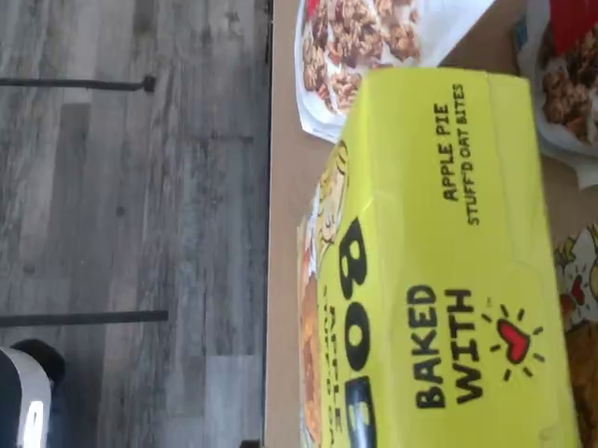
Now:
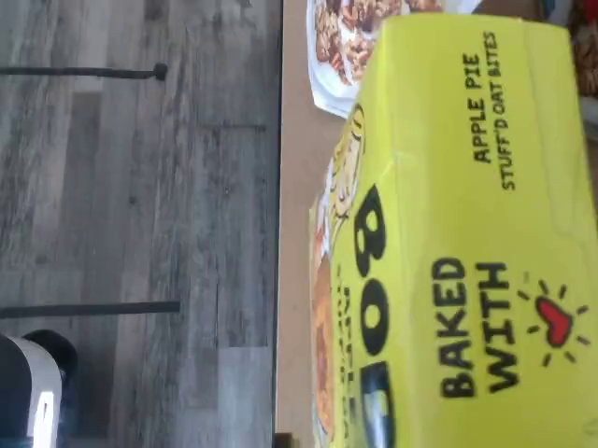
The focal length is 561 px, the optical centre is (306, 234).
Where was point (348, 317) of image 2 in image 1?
[333, 334]
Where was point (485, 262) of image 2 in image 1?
[453, 289]
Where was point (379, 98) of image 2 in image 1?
[361, 141]
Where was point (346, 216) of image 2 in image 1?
[331, 241]
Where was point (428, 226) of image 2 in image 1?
[404, 257]
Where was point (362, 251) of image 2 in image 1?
[346, 276]
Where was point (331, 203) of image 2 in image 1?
[318, 227]
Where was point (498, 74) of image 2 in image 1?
[465, 122]
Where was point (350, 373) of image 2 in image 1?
[336, 386]
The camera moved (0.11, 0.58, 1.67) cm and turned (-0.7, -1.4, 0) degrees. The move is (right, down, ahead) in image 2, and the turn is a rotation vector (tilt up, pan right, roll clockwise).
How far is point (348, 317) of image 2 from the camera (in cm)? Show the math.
Same point in image 1: (333, 334)
Lens distortion: small
Corrected for the turn = (333, 334) rotated by (0.7, 1.4, 0) degrees = (347, 327)
Shift in y = 327 − 317 = 10 px
Pixels from centre = 327 − 234 = 93 px
Depth = (focal length × move down − pixels from centre × move ahead) / shift = (561 × 0.58 − 93 × 1.67) / 10 = (325.38 − 155.31) / 10 = 170.07 / 10 = 17.0 cm
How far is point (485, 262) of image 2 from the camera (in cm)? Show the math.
Same point in image 1: (453, 289)
Lens distortion: small
Corrected for the turn = (453, 289) rotated by (0.7, 1.4, 0) degrees = (468, 282)
Shift in y = 282 − 262 = 20 px
Pixels from centre = 282 − 234 = 48 px
Depth = (focal length × move down − pixels from centre × move ahead) / shift = (561 × 0.58 − 48 × 1.67) / 20 = (325.38 − 80.16) / 20 = 245.22 / 20 = 12.3 cm
